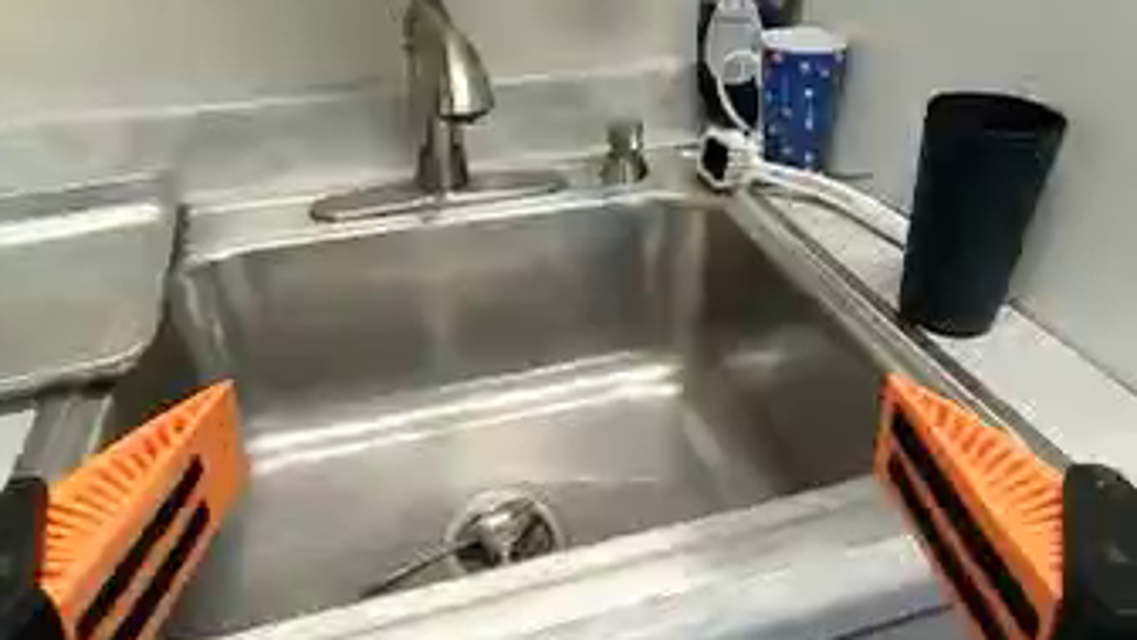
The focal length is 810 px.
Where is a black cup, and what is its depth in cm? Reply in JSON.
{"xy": [989, 147], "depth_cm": 54.0}
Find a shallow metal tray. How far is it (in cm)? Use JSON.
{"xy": [21, 292], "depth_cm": 70.1}
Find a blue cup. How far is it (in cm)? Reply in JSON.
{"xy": [803, 55], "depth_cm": 79.3}
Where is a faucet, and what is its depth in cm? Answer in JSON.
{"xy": [448, 82], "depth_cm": 57.6}
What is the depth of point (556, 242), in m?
0.83
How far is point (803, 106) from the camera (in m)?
0.82
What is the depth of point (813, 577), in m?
0.44
